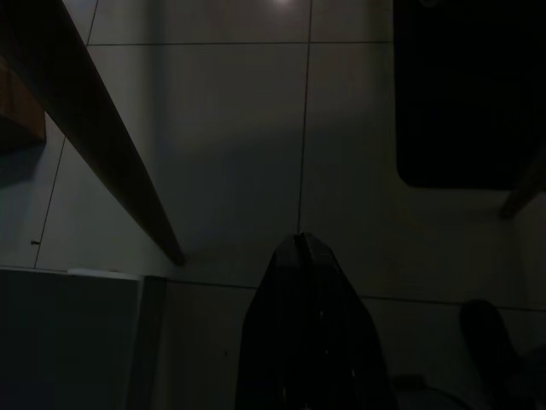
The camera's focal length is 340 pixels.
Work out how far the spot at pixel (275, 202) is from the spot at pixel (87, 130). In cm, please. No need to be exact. About 47 centimetres.
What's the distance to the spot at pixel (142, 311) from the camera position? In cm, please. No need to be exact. About 60 centimetres.
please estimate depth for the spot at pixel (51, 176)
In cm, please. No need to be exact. About 79 centimetres.
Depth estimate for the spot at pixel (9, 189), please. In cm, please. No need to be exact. About 78 centimetres.
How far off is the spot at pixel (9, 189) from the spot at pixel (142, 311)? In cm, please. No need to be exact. About 48 centimetres.
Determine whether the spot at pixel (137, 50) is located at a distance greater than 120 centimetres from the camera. No.
